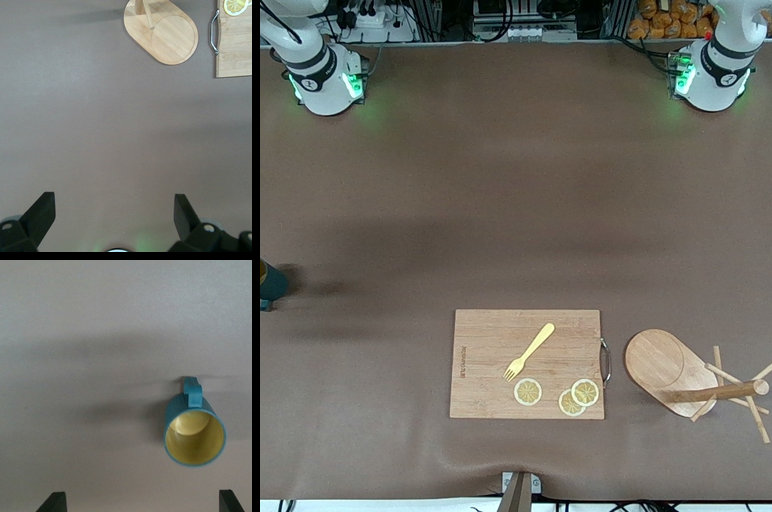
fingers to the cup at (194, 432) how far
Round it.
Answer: about 27 cm
